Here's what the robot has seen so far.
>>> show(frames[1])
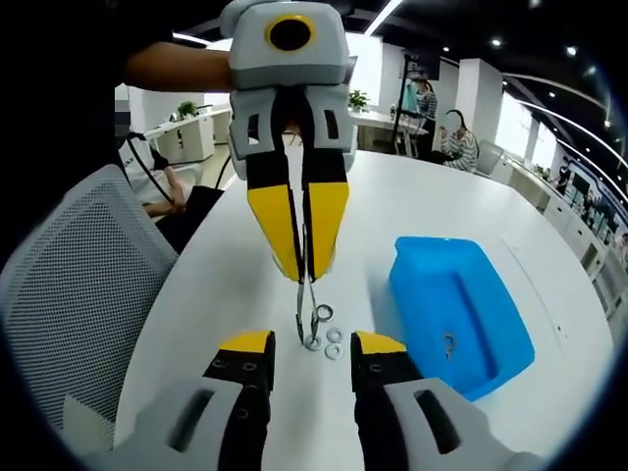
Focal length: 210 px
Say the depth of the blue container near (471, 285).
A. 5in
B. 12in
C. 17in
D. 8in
D
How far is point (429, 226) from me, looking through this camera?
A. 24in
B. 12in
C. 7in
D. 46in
B
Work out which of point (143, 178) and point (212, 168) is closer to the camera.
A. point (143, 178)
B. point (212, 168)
A
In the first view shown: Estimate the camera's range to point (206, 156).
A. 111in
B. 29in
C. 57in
A
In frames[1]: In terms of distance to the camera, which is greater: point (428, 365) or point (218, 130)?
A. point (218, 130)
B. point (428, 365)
A
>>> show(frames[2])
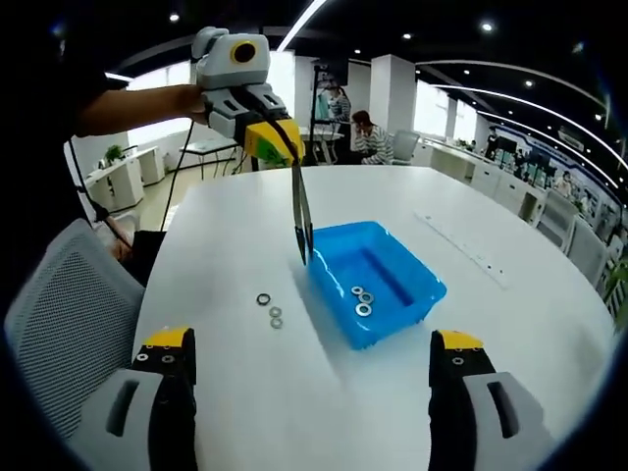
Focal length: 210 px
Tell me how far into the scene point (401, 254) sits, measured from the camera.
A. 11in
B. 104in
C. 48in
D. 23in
A
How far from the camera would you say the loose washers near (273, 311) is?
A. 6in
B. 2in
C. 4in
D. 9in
D
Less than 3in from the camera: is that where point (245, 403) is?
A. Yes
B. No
B
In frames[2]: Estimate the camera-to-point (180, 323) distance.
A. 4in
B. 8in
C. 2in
B
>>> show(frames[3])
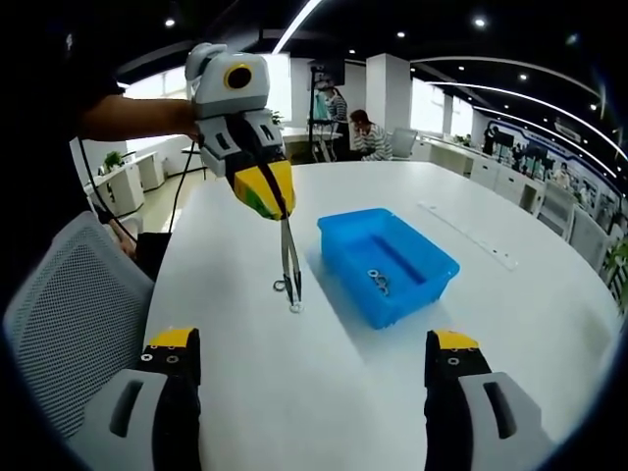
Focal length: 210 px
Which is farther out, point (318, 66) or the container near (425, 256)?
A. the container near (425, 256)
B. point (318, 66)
B
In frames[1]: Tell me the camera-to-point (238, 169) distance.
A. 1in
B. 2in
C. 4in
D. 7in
C
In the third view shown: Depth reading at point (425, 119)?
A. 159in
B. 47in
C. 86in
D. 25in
A
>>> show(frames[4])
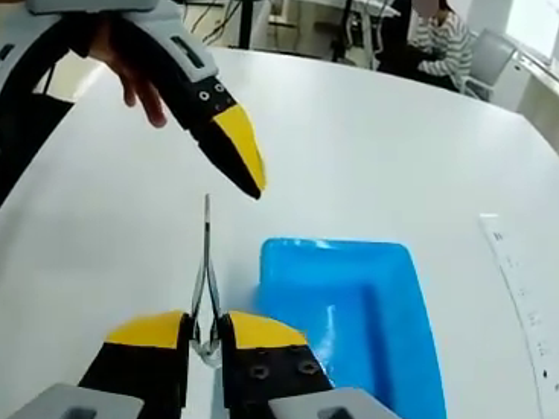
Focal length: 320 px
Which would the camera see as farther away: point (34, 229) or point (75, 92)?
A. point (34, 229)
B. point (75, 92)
B
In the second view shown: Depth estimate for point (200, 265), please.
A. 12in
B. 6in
A
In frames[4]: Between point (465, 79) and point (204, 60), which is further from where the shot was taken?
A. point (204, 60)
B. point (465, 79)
B
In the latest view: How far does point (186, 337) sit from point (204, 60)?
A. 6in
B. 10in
A
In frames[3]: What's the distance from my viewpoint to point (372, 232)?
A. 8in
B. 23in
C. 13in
C
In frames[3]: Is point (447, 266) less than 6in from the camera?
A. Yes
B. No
B
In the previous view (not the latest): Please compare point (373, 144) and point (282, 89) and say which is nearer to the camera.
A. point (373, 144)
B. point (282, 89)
A
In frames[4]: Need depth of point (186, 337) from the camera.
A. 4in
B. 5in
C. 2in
A
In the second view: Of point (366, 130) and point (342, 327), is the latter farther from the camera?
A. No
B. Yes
A
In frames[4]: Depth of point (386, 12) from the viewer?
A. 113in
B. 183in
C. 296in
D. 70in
D
